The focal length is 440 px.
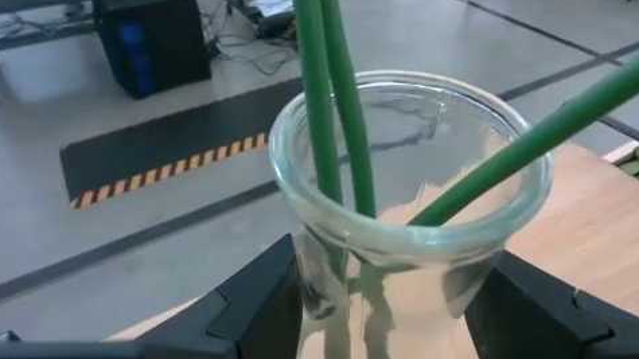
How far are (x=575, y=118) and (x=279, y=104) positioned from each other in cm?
235.4

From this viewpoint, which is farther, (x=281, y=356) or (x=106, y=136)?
(x=106, y=136)

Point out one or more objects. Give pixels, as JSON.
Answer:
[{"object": "clear glass vase", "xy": [408, 174]}]

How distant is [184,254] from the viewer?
5.353 feet

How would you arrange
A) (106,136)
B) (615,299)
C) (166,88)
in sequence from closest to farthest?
(615,299) < (106,136) < (166,88)

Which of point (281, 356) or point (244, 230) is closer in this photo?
point (281, 356)

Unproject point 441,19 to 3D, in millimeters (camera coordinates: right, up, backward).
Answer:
(923, 1205, -3220)

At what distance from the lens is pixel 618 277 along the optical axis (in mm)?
246

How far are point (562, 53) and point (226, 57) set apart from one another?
2.190 m

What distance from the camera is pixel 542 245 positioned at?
0.269 meters

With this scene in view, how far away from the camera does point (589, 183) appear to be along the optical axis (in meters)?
0.310

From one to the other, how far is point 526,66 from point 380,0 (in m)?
1.434

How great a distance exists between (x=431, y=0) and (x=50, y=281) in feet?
10.635

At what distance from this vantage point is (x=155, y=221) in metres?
1.763

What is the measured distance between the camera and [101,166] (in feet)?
6.668

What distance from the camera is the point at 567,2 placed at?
10.989 feet

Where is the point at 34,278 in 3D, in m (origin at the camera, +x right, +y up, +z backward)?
(-1.004, -0.351, -1.579)

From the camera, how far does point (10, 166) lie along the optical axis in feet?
6.783
